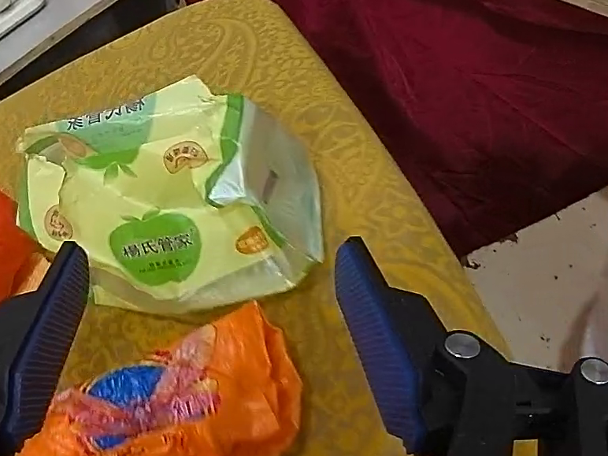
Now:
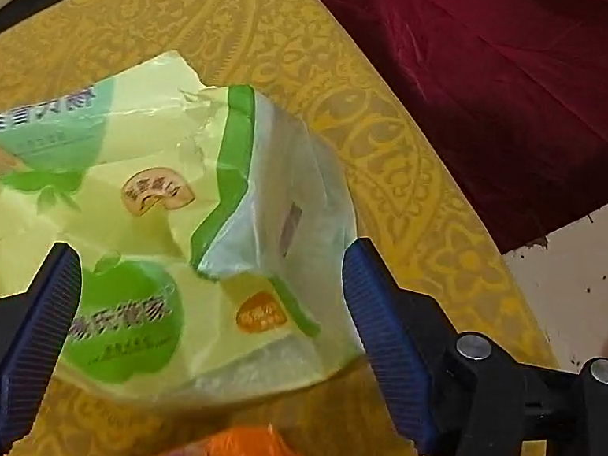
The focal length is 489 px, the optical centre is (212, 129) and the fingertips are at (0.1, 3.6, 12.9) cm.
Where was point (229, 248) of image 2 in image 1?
[228, 185]
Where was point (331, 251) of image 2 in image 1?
[299, 206]
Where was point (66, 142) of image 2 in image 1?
[125, 134]
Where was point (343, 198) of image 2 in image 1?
[309, 173]
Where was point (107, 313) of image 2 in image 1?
[150, 243]
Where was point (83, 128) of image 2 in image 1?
[136, 124]
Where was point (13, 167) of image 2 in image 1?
[86, 153]
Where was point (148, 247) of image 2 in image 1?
[178, 198]
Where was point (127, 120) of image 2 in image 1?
[164, 118]
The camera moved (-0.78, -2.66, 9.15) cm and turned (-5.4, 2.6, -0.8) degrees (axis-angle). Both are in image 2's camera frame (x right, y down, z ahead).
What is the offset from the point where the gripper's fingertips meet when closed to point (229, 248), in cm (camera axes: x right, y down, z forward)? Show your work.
Same point in image 1: (228, 185)
Lens distortion: small
Without the rotation = (228, 185) rotated by (5.4, -2.6, 0.8) degrees = (205, 139)
Parallax in y = 139 - 248 = -109 px
Pixels from centre = 139 - 129 = 10 px
Depth = (focal length * move down - pixels from centre * move ahead) / parallax = (489 * (-2.66) - 10 * 9.15) / (-109) = (-1300.74 - 91.5) / (-109) = -1392.24 / (-109) = 12.8 cm
Right of the camera = (x - centre x) * depth / focal length = (229 - 212) * 12.8 / 489 = 0.4 cm
Down from the camera = (y - centre y) * depth / focal length = (248 - 129) * 12.8 / 489 = 3.1 cm
Offset = (right, down, depth) - fingertips = (0.4, 3.1, 12.8) - (0.1, 3.6, 12.9) = (0.3, -0.5, -0.1) cm
Between the fingers? yes
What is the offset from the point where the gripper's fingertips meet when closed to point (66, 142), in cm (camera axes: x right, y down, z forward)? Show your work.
Same point in image 1: (125, 134)
Lens distortion: small
Without the rotation = (125, 134) rotated by (5.4, -2.6, 0.8) degrees = (102, 86)
Parallax in y = 86 - 142 = -56 px
Pixels from centre = 86 - 129 = -43 px
Depth = (focal length * move down - pixels from centre * move ahead) / parallax = (489 * (-2.66) - (-43) * 9.15) / (-56) = (-1300.74 - (-393.45)) / (-56) = -907.29 / (-56) = 16.2 cm
Right of the camera ≈ -5.0 cm
Down from the camera ≈ 0.5 cm
Offset = (right, down, depth) - fingertips = (-5.0, 0.5, 16.2) - (0.1, 3.6, 12.9) = (-5.1, -3.1, 3.3) cm
Between the fingers? no
